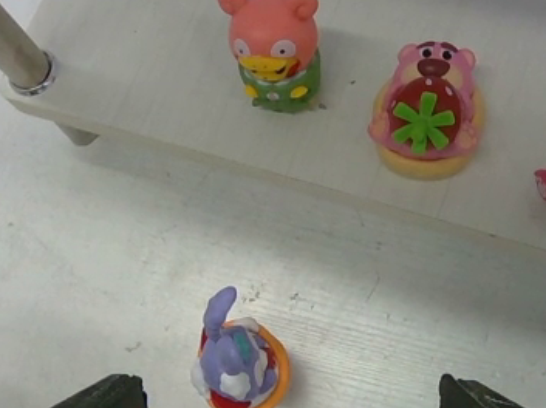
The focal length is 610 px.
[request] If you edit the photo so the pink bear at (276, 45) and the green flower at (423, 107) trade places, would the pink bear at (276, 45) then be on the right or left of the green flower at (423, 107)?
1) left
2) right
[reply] 2)
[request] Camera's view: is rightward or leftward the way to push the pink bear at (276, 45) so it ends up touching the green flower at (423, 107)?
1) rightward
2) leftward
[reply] 1)
